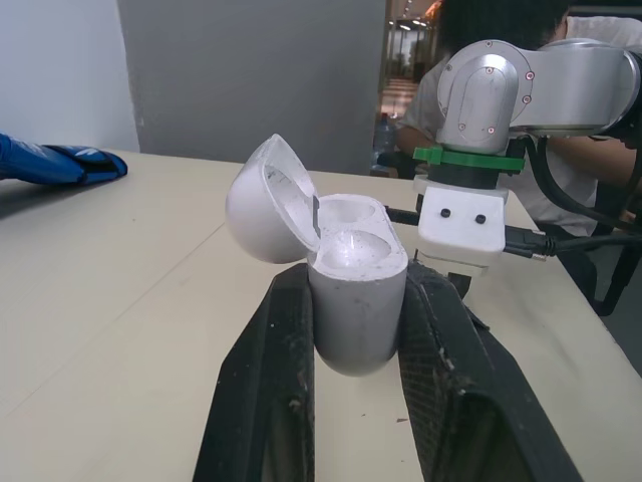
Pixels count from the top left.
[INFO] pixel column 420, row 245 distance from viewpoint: 23.2 cm
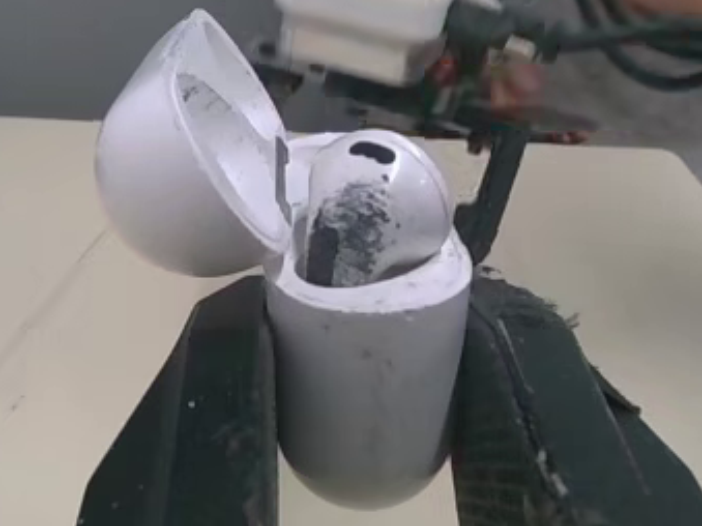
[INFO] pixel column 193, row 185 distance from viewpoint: 7.9 cm
